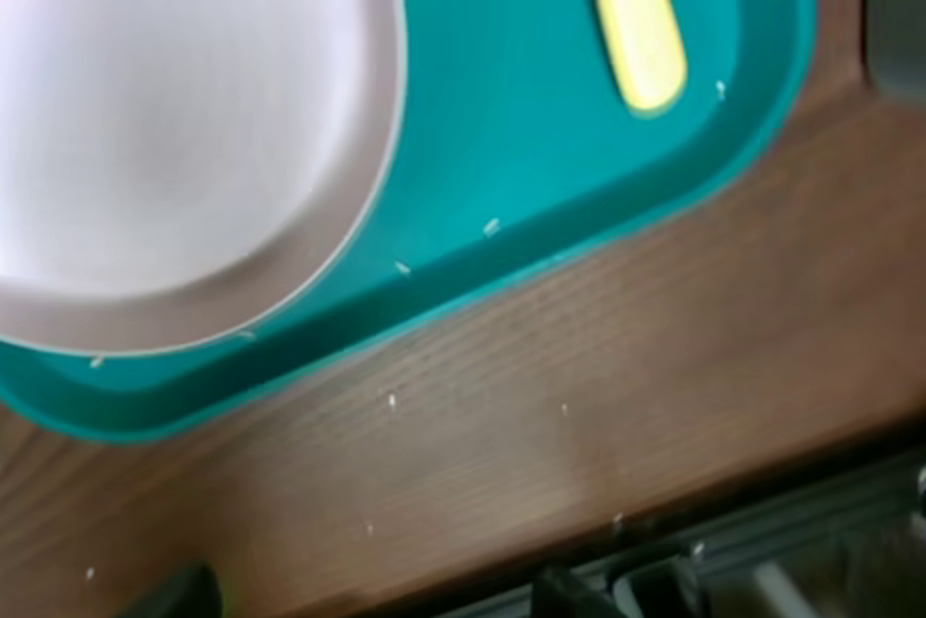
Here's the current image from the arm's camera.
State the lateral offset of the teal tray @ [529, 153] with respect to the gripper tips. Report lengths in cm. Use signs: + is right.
5.3

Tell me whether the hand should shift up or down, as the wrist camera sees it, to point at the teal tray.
up

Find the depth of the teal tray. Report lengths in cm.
22.5

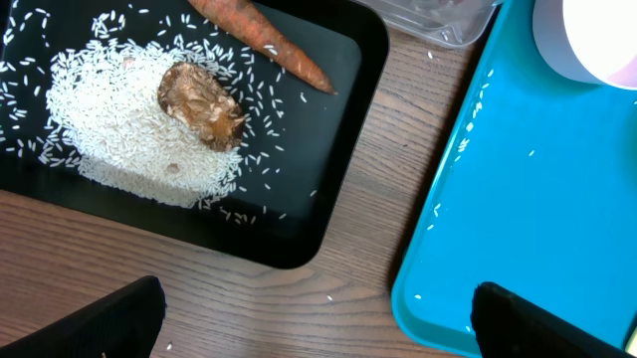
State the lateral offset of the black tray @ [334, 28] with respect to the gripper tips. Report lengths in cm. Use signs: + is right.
1.2

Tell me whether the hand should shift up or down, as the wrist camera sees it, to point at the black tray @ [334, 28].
up

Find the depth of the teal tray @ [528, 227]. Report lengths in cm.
28.2

